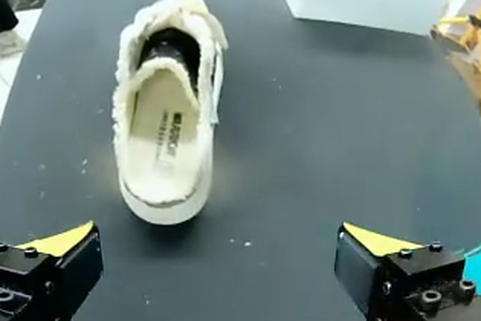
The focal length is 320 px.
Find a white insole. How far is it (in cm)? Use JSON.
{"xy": [164, 164], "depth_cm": 25.0}
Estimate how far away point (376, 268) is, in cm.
7.1
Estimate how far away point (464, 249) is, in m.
0.26
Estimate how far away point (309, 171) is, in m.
0.31
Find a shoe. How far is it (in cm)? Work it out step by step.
Pixel: (170, 52)
Endpoints: (114, 102), (215, 114)
Size in the image = sqrt((215 - 114)^2 + (114 - 102)^2) = 102 px
Real size: about 8.3 cm
Distance from the camera = focal length * real size / size in the image = 320 * 8.3 / 102 = 26.0 cm
